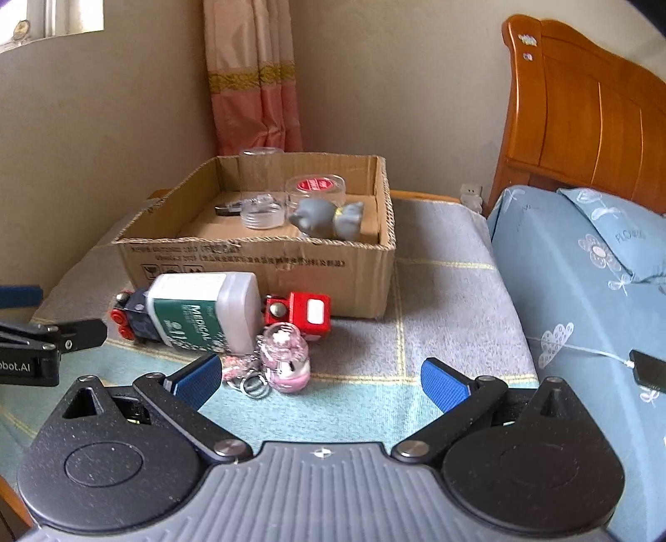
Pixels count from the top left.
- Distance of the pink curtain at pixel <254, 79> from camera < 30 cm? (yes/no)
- no
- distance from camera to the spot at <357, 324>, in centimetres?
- 28.1 cm
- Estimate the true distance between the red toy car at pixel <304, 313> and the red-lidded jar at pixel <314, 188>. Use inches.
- 7.7 in
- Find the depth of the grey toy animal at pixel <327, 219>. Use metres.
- 0.312 m
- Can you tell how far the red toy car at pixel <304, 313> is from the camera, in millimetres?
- 233 mm
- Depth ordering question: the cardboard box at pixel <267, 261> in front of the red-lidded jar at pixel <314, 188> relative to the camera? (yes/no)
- yes
